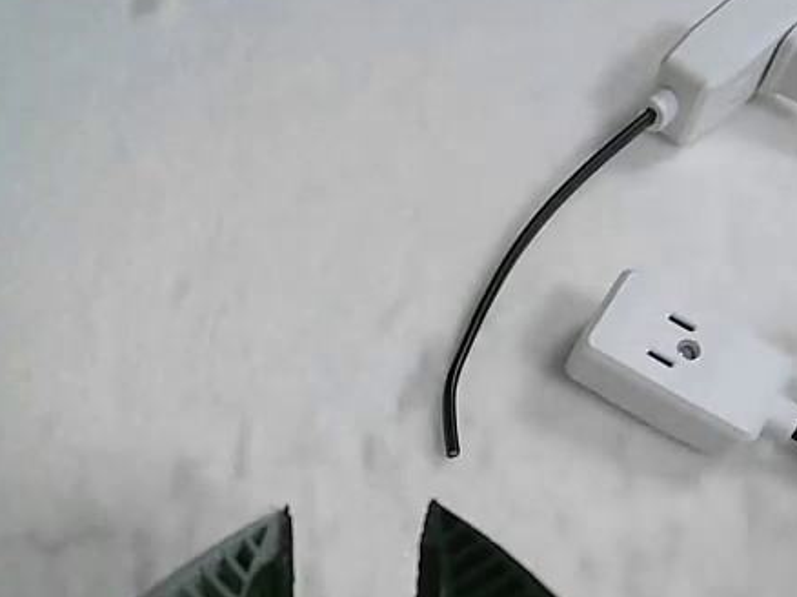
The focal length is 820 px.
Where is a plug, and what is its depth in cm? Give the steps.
Location: (690, 372)
Edge pixels: (591, 321), (794, 427)
Size in pixels = sqrt((794 - 591)^2 + (427 - 321)^2) = 229 px
Physical size ≈ 5.5 cm
Distance = focal length * physical size / size in pixels = 820 * 5.5 / 229 = 19.7 cm
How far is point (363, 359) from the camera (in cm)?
23.8
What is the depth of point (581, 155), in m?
0.264
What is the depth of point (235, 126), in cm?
28.1
